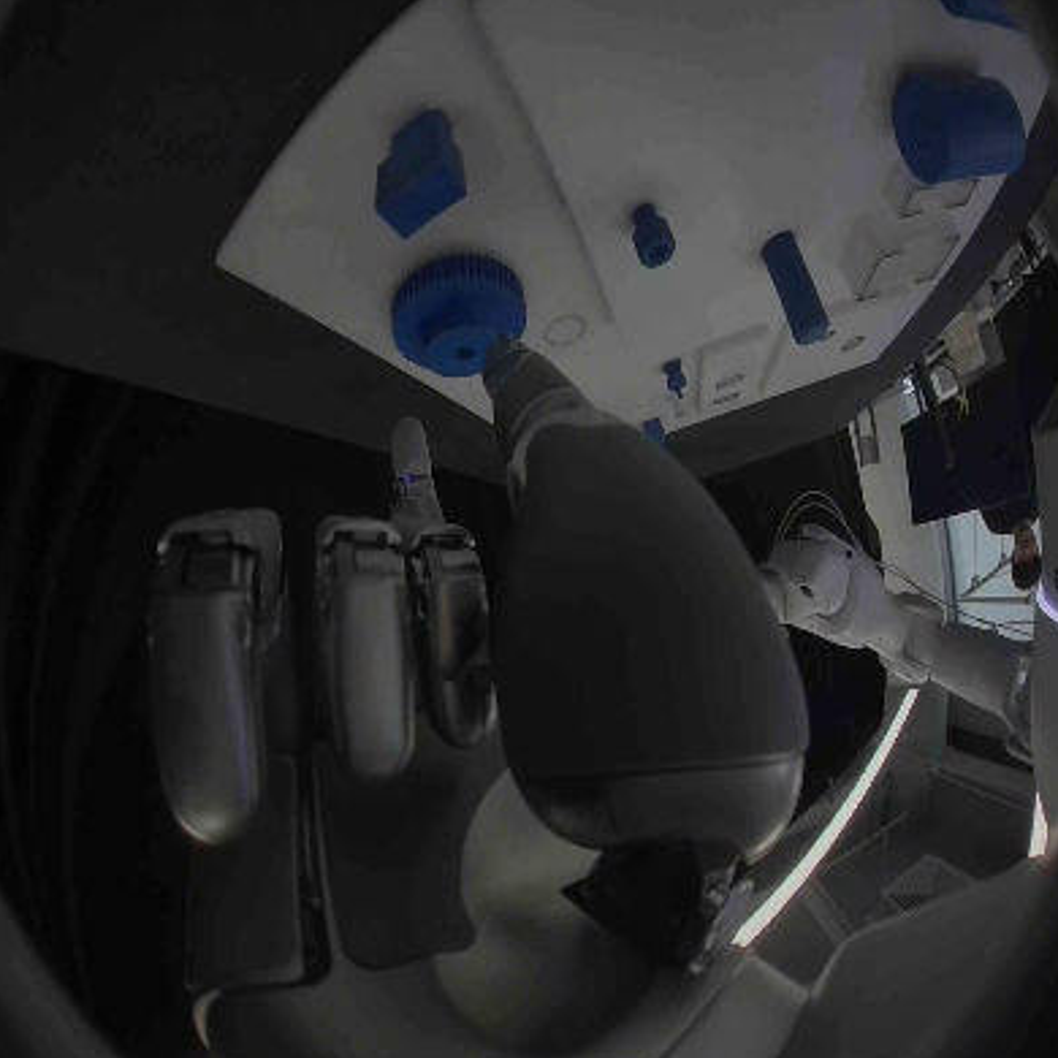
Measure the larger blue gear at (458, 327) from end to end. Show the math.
Physical size ~ 4.6 cm
Endpoints: (458, 256), (458, 375)
Apparent size = 375 - 256 = 119 px
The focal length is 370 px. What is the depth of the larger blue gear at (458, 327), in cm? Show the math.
Distance = focal length * physical size / apparent size = 370 * 4.6 / 119 = 14.3 cm
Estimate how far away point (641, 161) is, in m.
0.089
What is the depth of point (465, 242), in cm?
12.9
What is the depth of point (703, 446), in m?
0.475
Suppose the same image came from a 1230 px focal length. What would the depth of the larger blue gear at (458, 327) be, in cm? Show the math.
Distance = focal length * physical size / apparent size = 1230 * 4.6 / 119 = 47.5 cm
